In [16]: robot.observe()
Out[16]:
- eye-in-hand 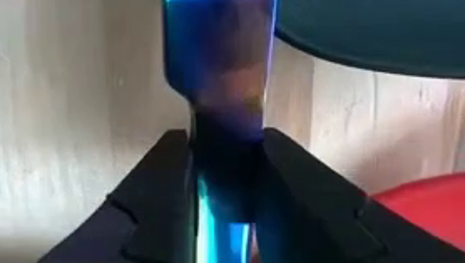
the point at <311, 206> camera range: 75 mm
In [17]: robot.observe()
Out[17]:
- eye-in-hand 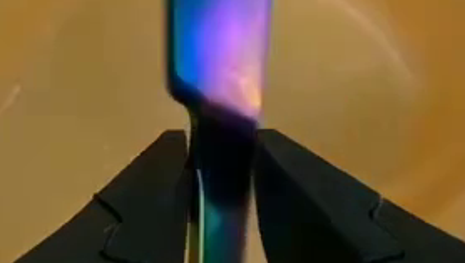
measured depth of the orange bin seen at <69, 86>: 149 mm
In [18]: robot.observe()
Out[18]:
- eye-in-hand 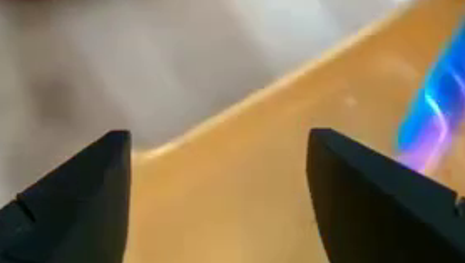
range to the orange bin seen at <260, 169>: 255 mm
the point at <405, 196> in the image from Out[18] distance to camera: 79 mm
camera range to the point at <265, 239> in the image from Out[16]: 95 mm
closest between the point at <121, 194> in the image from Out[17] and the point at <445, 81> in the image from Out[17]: the point at <121, 194> in the image from Out[17]
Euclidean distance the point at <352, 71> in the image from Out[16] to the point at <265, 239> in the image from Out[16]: 42 mm
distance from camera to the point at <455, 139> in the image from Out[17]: 172 mm
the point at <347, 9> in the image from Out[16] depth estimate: 103 mm
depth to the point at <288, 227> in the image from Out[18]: 255 mm
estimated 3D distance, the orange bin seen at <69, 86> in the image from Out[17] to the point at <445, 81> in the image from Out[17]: 116 mm
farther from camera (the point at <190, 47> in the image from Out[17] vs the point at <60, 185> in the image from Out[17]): the point at <60, 185> in the image from Out[17]
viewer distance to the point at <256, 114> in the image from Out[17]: 99 mm
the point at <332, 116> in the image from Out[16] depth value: 120 mm
